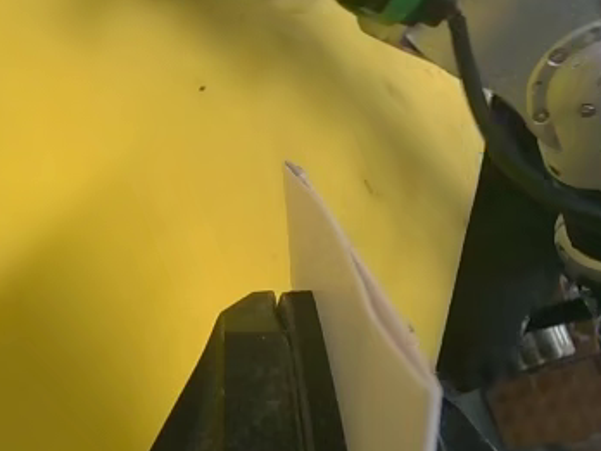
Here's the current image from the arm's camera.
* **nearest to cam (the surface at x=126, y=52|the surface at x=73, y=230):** surface at x=73, y=230
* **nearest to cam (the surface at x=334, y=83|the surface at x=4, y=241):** surface at x=4, y=241
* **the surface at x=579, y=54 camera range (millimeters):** 216
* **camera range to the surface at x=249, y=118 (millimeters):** 214
